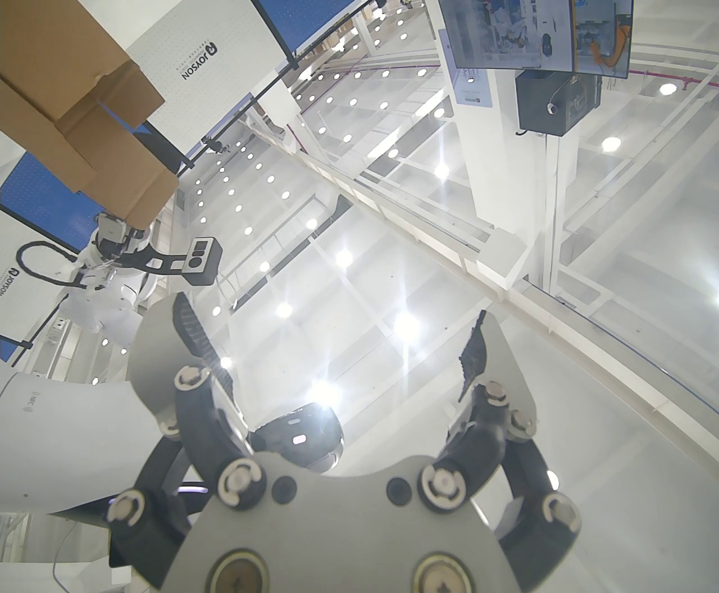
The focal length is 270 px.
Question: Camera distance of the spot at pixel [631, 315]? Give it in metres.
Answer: Around 4.088 m.

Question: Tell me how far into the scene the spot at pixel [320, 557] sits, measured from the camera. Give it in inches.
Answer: Maybe 1.8 in.

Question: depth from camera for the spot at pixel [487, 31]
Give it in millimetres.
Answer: 1796 mm from the camera.

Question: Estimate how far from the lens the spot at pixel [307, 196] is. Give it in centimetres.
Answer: Roughly 767.4 cm from the viewpoint.

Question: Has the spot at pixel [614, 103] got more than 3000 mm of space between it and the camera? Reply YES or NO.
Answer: YES

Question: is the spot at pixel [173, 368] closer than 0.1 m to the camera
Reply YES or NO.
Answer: YES

